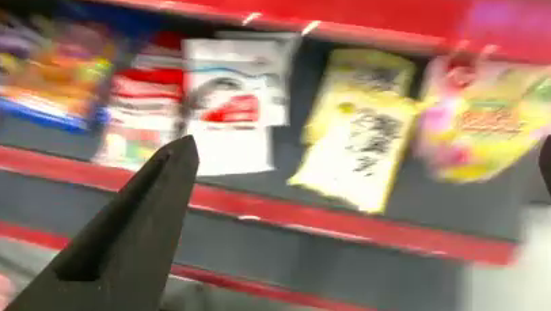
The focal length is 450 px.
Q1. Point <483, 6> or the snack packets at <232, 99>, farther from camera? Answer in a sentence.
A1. It's the snack packets at <232, 99>.

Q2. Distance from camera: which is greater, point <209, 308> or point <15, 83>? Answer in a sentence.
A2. The more distant is point <209, 308>.

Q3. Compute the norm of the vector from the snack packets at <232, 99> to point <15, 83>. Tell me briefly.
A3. Roughly 37.2 cm.

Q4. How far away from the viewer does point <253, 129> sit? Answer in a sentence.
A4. I'd estimate 68.0 cm.

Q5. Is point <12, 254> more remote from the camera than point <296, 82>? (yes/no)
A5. yes

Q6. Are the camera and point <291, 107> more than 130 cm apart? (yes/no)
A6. no

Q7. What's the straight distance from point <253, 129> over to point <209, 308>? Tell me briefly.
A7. Roughly 56.7 cm.

